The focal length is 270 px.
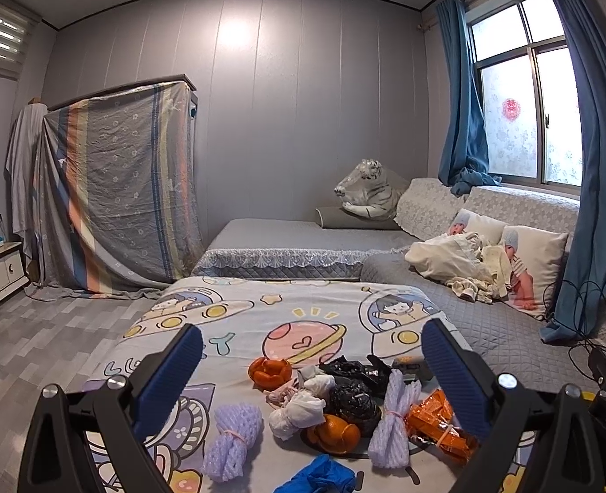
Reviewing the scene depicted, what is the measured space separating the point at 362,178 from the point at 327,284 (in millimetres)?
1646

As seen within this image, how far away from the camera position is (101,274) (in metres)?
1.811

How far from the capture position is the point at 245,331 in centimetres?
52.7

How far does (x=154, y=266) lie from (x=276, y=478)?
6.580 feet

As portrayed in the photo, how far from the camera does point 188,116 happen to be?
5.877 ft

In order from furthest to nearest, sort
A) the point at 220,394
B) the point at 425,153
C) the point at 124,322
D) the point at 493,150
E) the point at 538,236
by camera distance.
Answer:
1. the point at 425,153
2. the point at 493,150
3. the point at 124,322
4. the point at 538,236
5. the point at 220,394

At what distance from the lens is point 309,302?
2.181 feet

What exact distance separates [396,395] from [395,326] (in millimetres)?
250

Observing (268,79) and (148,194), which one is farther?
(268,79)

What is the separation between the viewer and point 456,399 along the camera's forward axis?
7.5cm

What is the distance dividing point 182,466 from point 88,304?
2123mm

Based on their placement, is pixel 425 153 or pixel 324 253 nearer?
pixel 324 253

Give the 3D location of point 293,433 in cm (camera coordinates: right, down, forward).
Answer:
(-1.4, 24.1, 29.5)

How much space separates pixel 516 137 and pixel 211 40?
277.3 centimetres

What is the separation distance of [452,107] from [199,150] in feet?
7.107

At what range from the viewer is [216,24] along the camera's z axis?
1904mm

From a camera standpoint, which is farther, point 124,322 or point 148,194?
point 148,194

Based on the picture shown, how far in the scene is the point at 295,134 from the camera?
2.308 meters

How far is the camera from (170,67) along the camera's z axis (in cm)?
195.9

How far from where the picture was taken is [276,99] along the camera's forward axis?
7.212 ft

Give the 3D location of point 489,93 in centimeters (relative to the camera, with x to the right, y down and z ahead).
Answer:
(156.6, -130.4, 164.1)

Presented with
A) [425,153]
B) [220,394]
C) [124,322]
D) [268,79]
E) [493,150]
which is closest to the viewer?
[220,394]

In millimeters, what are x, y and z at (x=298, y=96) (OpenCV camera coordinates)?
(-49, -1356, 2217)
